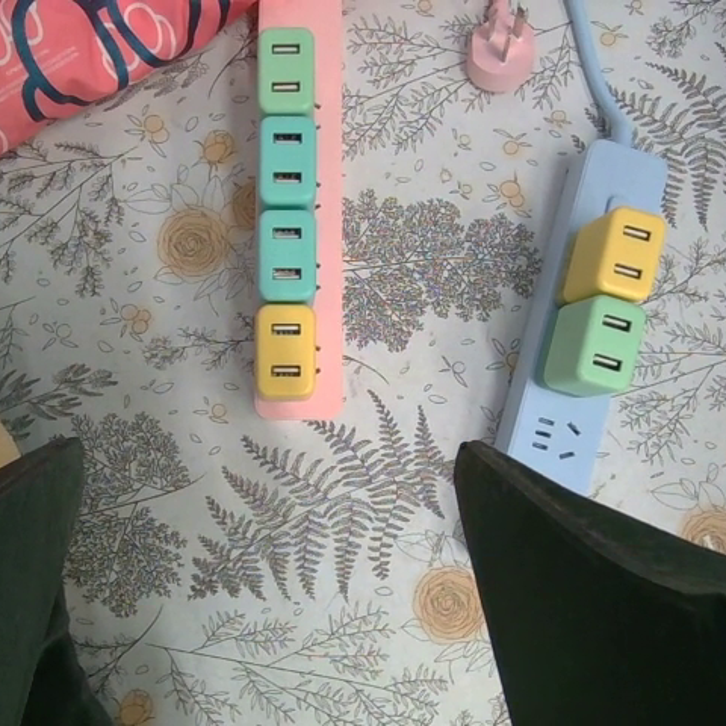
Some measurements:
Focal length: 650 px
Question: Going by the picture, should the teal plug at (599, 325) be shifted left or right to make it more off-centre?
Answer: right

Question: In a selfie-style mirrored version of this photo, is the blue power strip on the right side?
Answer: no

Question: Sliding the blue power strip straight sideways out of the frame, which way is the shorter trip, left or right?
Answer: right

